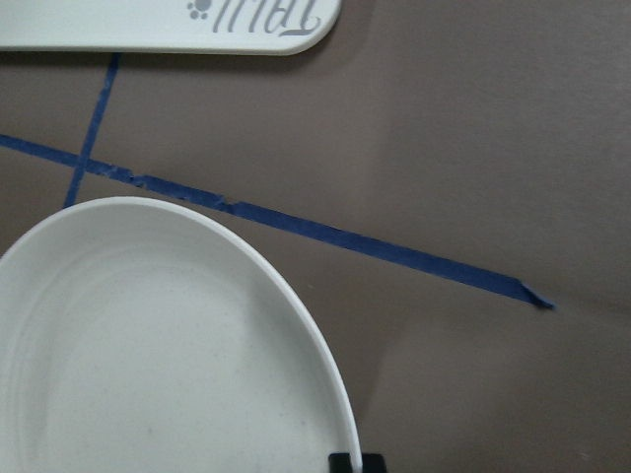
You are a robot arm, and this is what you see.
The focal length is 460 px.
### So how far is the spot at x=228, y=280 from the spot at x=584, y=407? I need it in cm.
17.2 cm

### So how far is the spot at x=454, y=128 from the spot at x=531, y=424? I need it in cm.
15.3 cm

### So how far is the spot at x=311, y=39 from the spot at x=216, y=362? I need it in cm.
19.4 cm

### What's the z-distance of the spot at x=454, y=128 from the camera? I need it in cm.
24.6 cm

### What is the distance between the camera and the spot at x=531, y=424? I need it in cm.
21.5 cm

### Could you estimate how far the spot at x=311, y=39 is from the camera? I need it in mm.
274 mm

